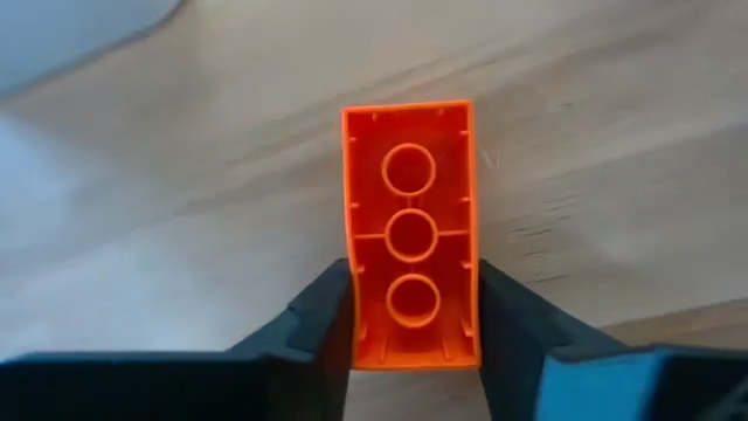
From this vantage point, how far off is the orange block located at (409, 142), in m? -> 0.098 m
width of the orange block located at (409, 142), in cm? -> 3.2 cm
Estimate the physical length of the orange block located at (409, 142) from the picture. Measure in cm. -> 6.4 cm
